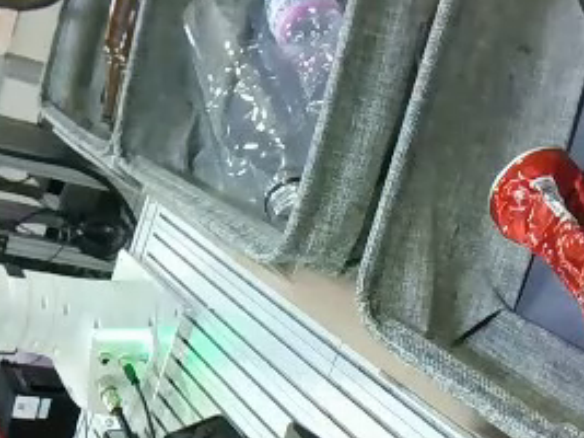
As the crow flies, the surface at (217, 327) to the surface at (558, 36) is 617 millimetres.
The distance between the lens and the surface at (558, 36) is 420 millimetres.
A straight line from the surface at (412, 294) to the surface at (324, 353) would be 370 millimetres long.
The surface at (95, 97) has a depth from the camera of 964 millimetres.
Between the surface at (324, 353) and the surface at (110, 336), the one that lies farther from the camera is the surface at (110, 336).
